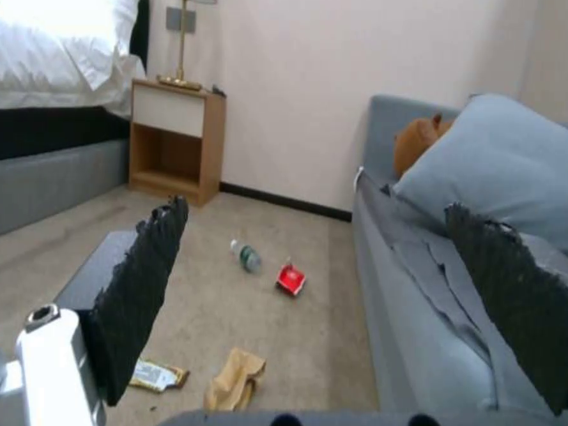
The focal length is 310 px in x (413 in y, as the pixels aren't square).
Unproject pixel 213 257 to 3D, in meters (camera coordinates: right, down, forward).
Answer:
(-0.275, 0.129, 1.215)

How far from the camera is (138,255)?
0.284 feet

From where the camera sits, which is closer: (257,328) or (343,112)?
(257,328)

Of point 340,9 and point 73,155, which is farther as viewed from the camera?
point 340,9

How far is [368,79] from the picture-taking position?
1.730 metres

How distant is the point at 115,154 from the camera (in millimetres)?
1590

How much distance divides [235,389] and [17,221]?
98.2 cm

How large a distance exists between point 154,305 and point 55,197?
4.727 feet

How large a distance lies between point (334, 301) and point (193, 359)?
1.733 ft

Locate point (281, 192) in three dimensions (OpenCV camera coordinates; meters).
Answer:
(-0.018, -0.094, 1.910)

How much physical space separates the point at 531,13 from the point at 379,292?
63.20 inches

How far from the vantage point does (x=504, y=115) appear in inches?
31.82

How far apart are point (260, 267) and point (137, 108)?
0.932 meters

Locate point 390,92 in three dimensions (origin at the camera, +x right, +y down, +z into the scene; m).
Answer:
(0.594, -0.506, 1.725)

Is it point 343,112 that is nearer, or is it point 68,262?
point 68,262

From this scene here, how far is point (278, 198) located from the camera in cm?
191.9

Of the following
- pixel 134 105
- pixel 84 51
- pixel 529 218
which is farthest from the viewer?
pixel 134 105

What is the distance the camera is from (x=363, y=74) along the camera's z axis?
1729 millimetres

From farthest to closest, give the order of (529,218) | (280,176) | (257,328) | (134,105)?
(280,176)
(134,105)
(257,328)
(529,218)

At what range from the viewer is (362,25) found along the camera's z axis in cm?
168.6

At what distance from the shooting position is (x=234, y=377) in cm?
66.2

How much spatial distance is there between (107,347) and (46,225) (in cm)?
138.9

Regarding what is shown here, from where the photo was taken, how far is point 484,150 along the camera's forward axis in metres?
0.741
